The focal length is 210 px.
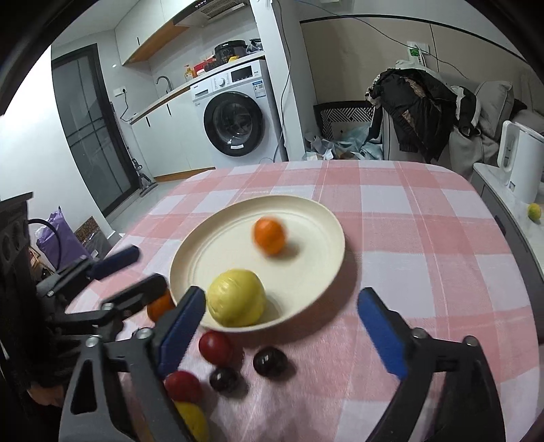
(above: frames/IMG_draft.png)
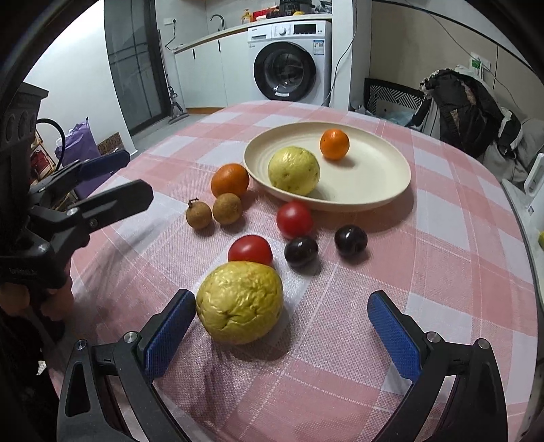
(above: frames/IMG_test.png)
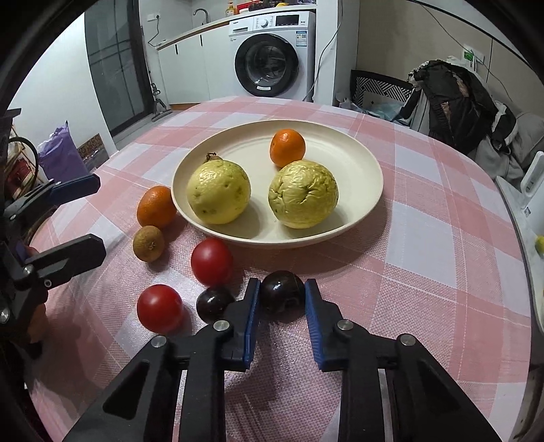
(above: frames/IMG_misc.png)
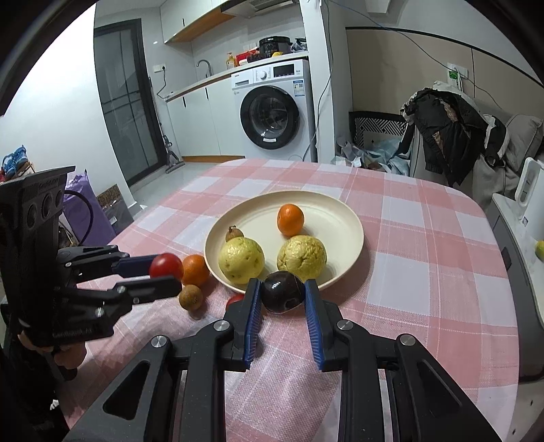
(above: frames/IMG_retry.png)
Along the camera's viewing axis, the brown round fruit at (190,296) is 197 millimetres out.
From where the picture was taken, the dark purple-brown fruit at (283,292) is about 111 millimetres away.
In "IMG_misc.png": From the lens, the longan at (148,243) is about 133 millimetres away.
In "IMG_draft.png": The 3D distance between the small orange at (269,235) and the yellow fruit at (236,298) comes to 85 millimetres.
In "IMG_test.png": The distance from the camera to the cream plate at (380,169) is 229 millimetres.
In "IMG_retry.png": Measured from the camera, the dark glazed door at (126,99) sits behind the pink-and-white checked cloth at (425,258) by 1243 millimetres.
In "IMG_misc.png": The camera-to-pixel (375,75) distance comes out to 1140 millimetres.
